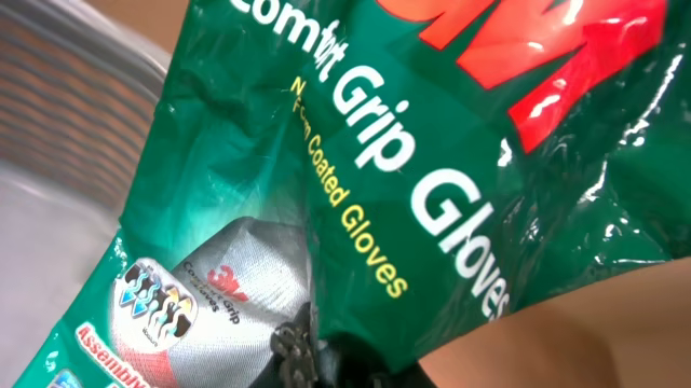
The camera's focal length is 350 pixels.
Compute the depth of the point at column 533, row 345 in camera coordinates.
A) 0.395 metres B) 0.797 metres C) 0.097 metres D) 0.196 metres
B)
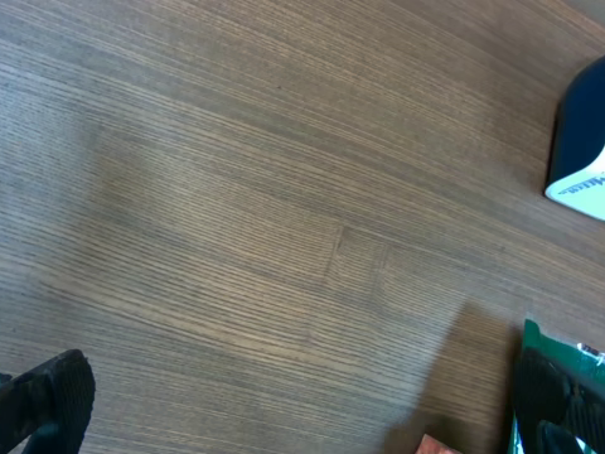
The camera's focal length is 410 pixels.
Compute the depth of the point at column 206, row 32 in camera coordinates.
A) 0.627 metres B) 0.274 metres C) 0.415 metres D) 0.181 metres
B)
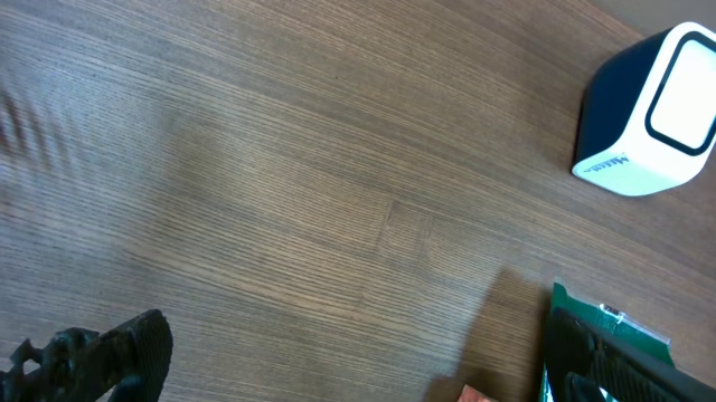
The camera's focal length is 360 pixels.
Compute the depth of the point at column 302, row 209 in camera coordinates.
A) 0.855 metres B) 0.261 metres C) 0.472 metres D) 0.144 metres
B)
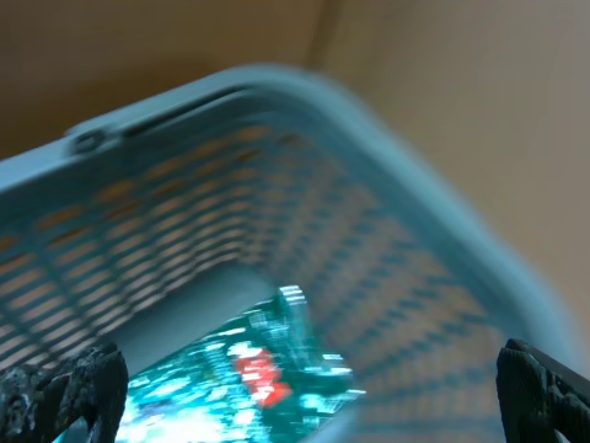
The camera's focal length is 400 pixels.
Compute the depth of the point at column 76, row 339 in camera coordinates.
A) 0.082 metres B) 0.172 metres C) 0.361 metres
C)
